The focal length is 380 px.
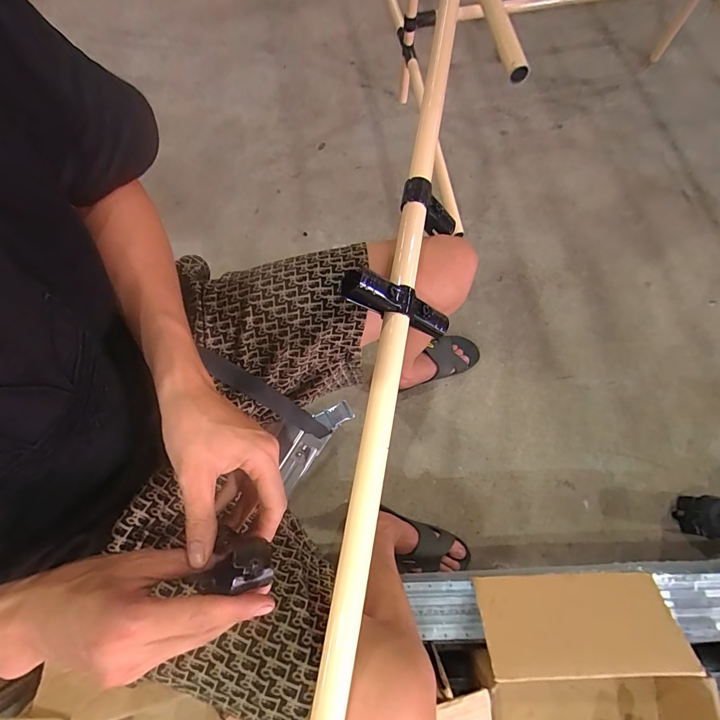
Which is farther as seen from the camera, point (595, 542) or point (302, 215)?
point (302, 215)

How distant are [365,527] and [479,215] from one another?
0.947 metres

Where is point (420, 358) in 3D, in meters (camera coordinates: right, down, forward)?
(0.134, -0.003, 0.843)

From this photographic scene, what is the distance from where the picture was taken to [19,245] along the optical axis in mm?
223

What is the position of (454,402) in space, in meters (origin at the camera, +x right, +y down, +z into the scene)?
(0.223, 0.101, 0.899)

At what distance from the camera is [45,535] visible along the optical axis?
0.295m

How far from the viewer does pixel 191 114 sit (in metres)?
1.157

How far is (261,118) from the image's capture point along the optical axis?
1134 mm

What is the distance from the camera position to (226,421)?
0.956 feet

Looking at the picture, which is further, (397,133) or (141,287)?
(397,133)

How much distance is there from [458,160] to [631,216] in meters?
0.501

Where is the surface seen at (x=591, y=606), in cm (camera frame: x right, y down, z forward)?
(36.6, 39.0, 60.0)

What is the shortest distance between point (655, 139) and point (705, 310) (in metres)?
0.571

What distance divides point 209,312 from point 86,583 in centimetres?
26.5

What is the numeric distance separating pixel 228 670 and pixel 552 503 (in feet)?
2.410

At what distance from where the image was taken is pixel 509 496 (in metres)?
0.831

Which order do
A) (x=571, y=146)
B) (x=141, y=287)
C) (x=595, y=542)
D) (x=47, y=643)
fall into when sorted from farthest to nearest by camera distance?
1. (x=571, y=146)
2. (x=595, y=542)
3. (x=141, y=287)
4. (x=47, y=643)

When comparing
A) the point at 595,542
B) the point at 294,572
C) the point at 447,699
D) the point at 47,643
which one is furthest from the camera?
the point at 595,542

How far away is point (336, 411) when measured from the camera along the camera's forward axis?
80.1 centimetres

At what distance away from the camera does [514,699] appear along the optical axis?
640mm

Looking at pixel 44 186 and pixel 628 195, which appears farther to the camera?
pixel 628 195

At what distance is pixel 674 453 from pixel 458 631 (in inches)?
25.08

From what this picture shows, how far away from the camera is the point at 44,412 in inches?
9.85
